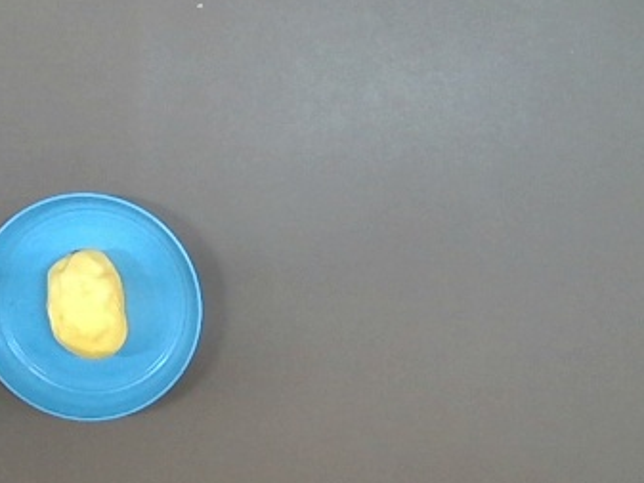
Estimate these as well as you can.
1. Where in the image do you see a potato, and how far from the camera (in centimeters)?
[86, 306], 57 cm
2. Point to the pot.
I don't see a pot.
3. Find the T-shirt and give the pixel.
I can't find the T-shirt in this picture.
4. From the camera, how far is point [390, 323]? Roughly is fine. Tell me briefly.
Roughly 66 cm from the viewpoint.
